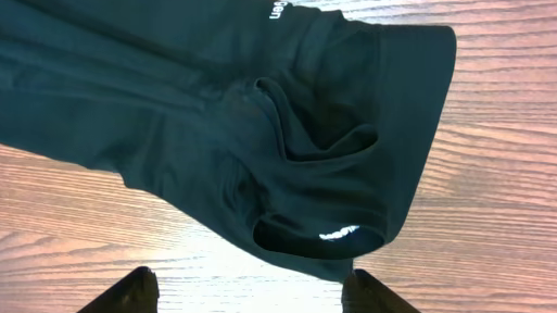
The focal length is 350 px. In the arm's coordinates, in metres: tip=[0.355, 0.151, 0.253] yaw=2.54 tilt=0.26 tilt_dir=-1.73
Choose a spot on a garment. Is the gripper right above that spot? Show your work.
Garment: at (255, 104)
Spot straight below the gripper: (279, 146)
Offset right in the image ≈ -0.023 m
Offset up in the image ≈ 0.037 m
Image right, in the arm's axes = (cos(yaw), sin(yaw)) = (cos(2.54), sin(2.54)) = (-0.824, 0.566)
Image up, in the arm's axes = (-sin(yaw), cos(yaw)) = (-0.566, -0.824)
Move = offset right × image right + offset up × image up = -0.023 × (-0.824, 0.566) + 0.037 × (-0.566, -0.824) = (-0.002, -0.044) m
Goal = tip + move = (0.355, 0.151) + (-0.002, -0.044) = (0.353, 0.107) m
Distance to move = √((-0.002)² + (-0.044)²) = 0.044 m
Lined up (within 0.02 m)? 0.044 ≥ 0.02, so no
